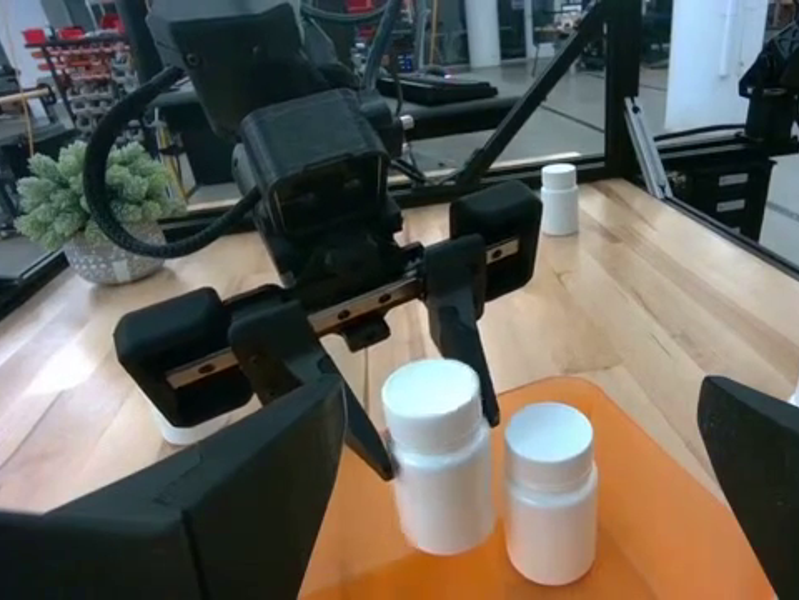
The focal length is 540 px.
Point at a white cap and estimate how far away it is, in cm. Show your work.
Position in the image: (550, 430)
Edge pixels: (548, 402), (548, 490)
Size in pixels = 490 − 402 = 88 px
Real size ≈ 3.6 cm
Depth = focal length × real size / size in pixels = 540 × 3.6 / 88 = 22.1 cm
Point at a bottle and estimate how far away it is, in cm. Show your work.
Position in the image: (431, 405)
Edge pixels: (397, 463), (488, 450)
Size in pixels = √((488 − 397)² + (463 − 450)²) = 92 px
Real size ≈ 3.5 cm
Depth = focal length × real size / size in pixels = 540 × 3.5 / 92 = 20.5 cm
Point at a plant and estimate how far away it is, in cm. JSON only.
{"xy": [55, 219], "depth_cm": 51.6}
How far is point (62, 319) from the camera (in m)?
0.518
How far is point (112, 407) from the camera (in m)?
0.384
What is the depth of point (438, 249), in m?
0.228
